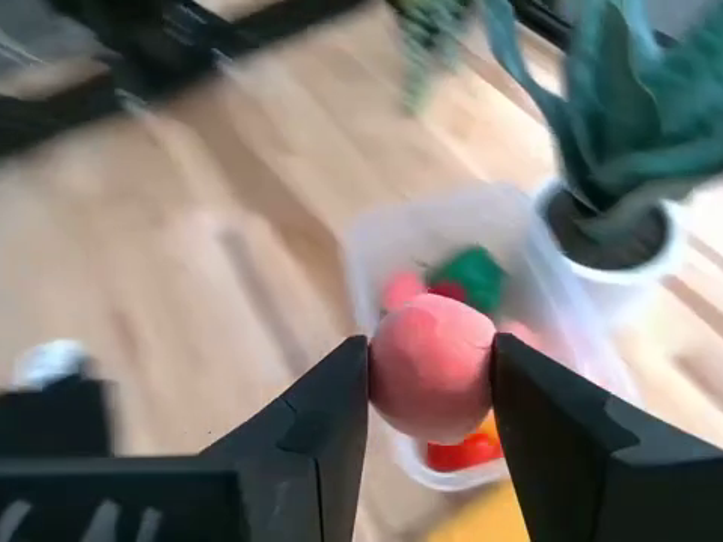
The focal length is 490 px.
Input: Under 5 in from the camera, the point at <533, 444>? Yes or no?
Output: Yes.
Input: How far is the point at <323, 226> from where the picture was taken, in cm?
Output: 42.6 cm.
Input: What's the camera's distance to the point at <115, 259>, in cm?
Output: 43.5 cm.
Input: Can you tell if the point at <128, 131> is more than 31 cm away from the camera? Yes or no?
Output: Yes.
